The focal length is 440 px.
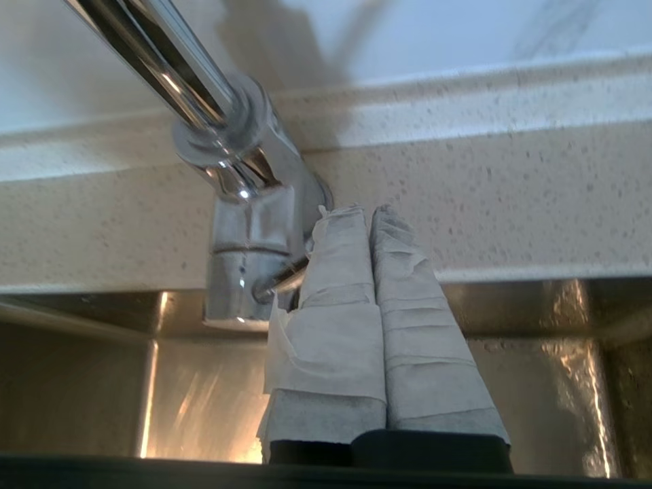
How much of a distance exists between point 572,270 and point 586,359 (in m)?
0.236

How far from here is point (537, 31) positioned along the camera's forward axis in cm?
21.3

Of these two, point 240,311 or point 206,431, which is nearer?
point 240,311

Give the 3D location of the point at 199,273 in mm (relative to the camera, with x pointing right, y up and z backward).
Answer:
(-85, -19, -291)

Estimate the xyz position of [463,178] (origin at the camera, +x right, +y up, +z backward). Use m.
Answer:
(0.083, 0.040, -0.266)

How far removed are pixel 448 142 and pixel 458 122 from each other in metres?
0.016

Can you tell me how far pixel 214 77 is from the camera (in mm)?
163

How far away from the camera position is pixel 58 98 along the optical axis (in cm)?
26.4

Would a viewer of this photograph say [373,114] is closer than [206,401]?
Yes

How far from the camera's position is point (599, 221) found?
243 mm

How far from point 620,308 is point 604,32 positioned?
0.653 ft

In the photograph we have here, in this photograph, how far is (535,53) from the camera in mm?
225

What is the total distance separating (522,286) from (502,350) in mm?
204

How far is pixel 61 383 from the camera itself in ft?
1.322

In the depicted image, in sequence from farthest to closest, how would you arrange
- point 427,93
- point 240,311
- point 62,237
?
point 62,237
point 427,93
point 240,311

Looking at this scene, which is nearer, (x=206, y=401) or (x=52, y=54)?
(x=52, y=54)

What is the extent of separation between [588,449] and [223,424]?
1.200 ft

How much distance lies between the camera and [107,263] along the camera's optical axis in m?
0.307

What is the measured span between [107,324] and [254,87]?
35.5 cm

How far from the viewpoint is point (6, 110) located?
0.904ft

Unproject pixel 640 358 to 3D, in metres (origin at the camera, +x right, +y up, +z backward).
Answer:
(0.254, -0.093, -0.353)

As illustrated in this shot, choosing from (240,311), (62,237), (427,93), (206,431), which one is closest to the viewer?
(240,311)

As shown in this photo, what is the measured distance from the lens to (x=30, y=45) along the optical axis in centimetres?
22.5
